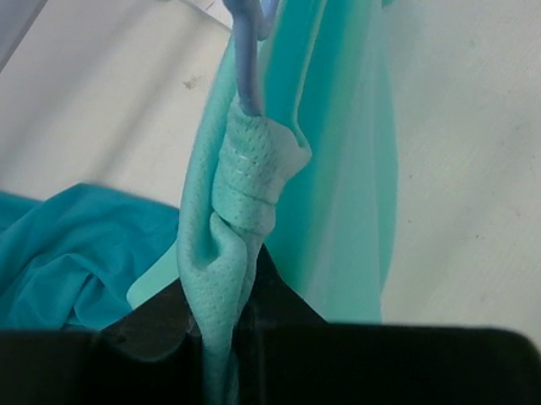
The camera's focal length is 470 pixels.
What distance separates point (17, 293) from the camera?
48.7cm

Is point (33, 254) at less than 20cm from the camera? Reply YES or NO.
NO

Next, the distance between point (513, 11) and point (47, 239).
50.6cm

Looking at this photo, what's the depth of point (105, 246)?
48.8cm

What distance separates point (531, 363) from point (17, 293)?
54.3cm

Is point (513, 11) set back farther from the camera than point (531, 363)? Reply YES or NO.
YES

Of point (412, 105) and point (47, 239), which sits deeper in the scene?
point (47, 239)

